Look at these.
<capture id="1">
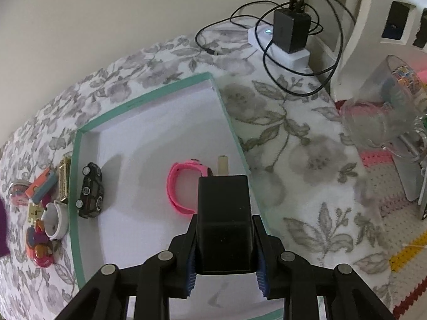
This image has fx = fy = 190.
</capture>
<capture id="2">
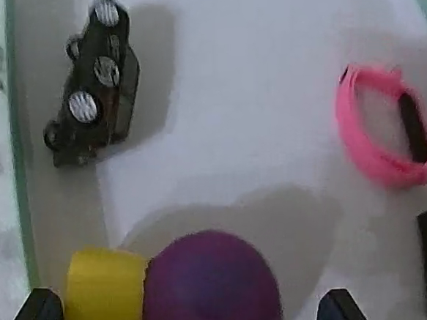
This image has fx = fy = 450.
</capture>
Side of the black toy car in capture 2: left.
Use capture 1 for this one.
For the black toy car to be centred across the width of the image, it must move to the right.
